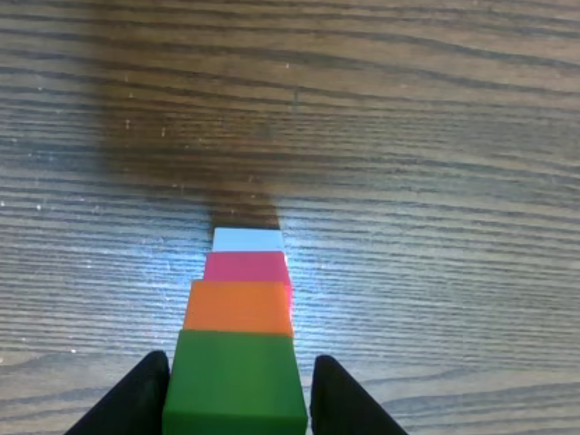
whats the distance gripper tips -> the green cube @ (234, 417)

Looks like 23 millimetres.

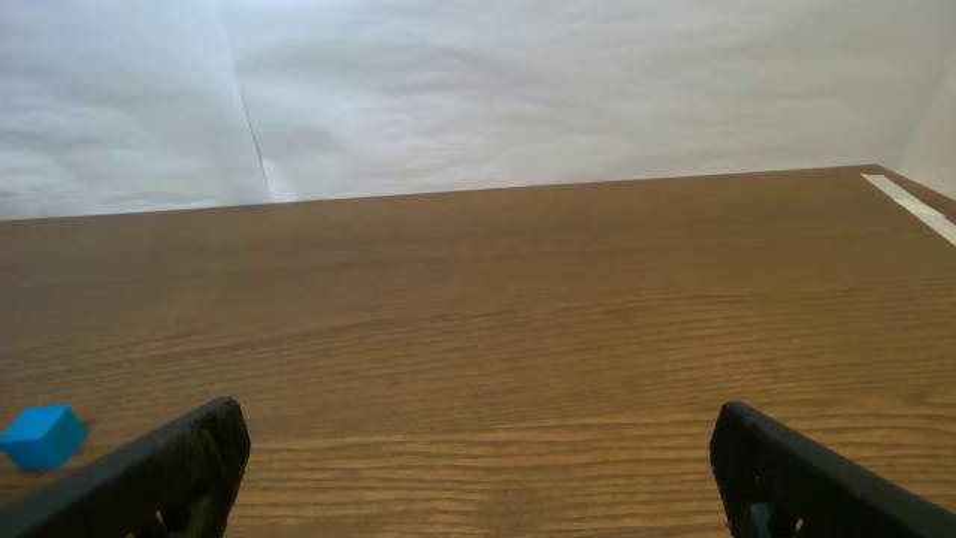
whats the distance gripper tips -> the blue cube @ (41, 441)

Looks like 329 millimetres.

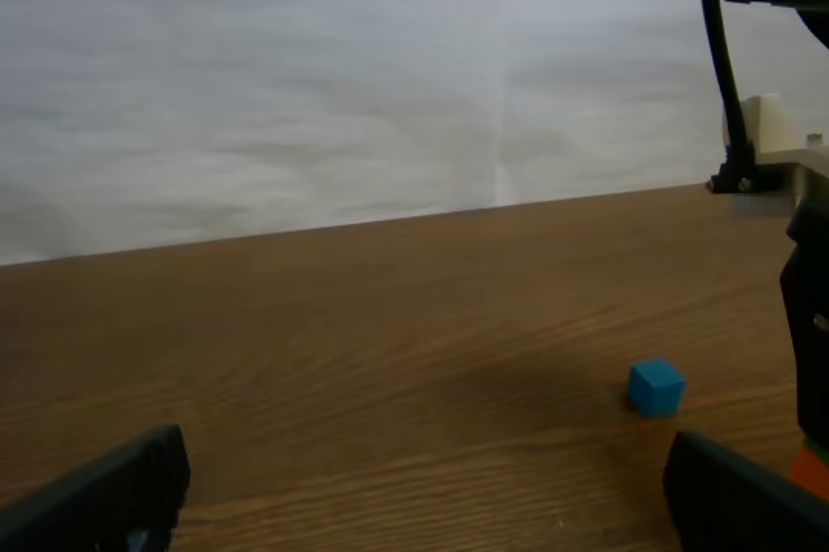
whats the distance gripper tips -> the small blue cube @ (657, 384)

Looks like 286 millimetres.

